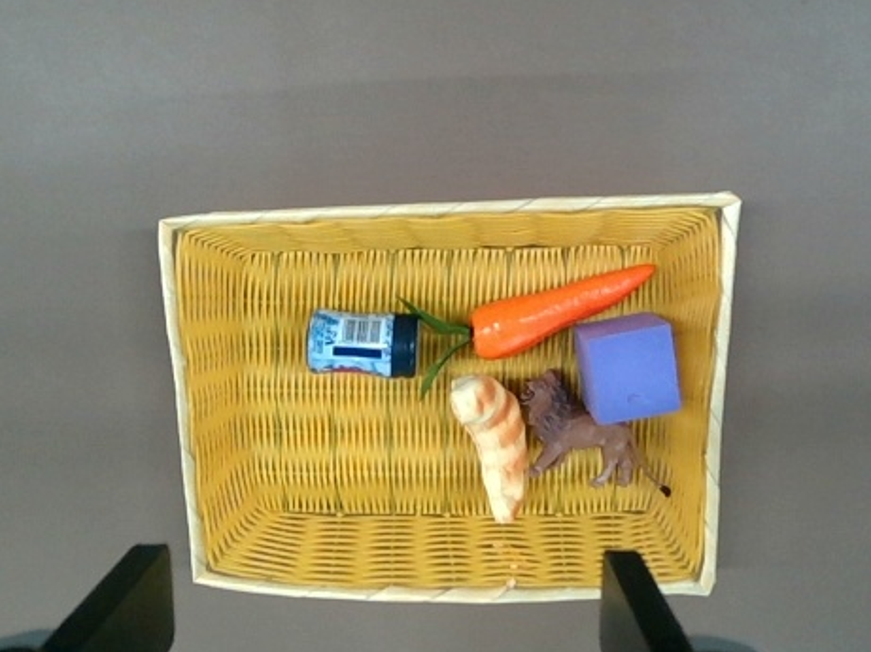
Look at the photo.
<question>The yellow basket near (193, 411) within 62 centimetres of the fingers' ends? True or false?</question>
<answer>True.</answer>
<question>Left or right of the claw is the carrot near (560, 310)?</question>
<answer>right</answer>
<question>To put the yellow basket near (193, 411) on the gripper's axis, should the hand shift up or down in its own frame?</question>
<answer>down</answer>
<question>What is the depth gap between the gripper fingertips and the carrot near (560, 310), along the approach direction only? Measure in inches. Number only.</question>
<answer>14.6</answer>
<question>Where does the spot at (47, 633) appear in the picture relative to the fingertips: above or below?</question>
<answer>Below.</answer>
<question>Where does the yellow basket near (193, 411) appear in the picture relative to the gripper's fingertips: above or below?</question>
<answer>Above.</answer>
